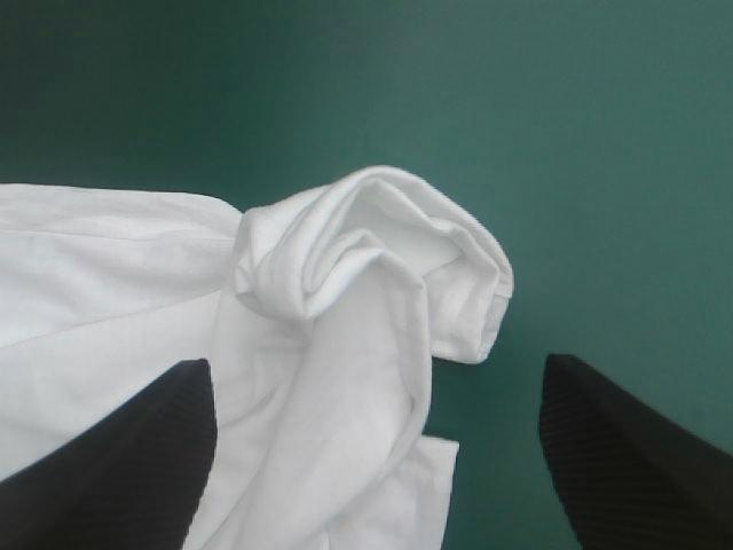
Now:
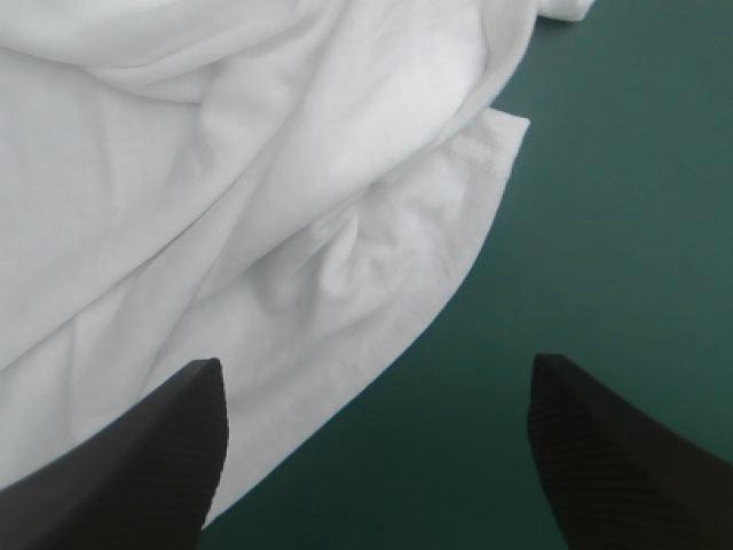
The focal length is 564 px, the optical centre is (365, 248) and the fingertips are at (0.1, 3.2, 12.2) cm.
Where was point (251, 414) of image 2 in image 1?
out of view
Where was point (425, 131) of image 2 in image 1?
[369, 468]
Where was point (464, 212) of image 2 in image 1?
[418, 523]
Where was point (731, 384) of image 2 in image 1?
out of view
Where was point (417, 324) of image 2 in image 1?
out of view
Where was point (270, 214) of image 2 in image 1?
[255, 548]
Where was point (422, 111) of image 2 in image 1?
[361, 457]
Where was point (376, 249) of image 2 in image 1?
out of view
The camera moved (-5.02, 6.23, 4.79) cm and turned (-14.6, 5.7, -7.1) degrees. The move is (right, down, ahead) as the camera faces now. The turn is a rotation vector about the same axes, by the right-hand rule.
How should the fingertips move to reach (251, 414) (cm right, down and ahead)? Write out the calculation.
Same point in image 1: out of view, so can't triangulate
Estimated depth: about 21.0 cm
Right of the camera = (x - centre x) * depth / focal length = (251 - 365) * 21.0 / 564 = -4.2 cm
Down from the camera = (y - centre y) * depth / focal length = (414 - 248) * 21.0 / 564 = 6.2 cm
Offset = (right, down, depth) - fingertips = (-4.2, 6.2, 21.0) - (0.1, 3.2, 12.2) = (-4.3, 3.0, 8.8) cm
Between the fingers? no
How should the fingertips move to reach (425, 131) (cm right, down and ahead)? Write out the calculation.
Same point in image 1: (369, 468)
Lens distortion: small
With the camera's turn undone = (369, 468) rotated by (14.6, -5.7, 7.1) degrees = (297, 311)
Parallax in y = 311 - 131 = 180 px
Pixels from centre = 311 - 248 = 63 px
Depth = (focal length * move down - pixels from centre * move ahead) / parallax = (564 * 6.23 - 63 * 4.79) / 180 = (3513.72 - 301.77) / 180 = 3211.95 / 180 = 17.8 cm
Right of the camera = (x - centre x) * depth / focal length = (425 - 365) * 17.8 / 564 = 1.9 cm
Down from the camera = (y - centre y) * depth / focal length = (131 - 248) * 17.8 / 564 = -3.7 cm
Offset = (right, down, depth) - fingertips = (1.9, -3.7, 17.8) - (0.1, 3.2, 12.2) = (1.8, -6.9, 5.6) cm
Between the fingers? no
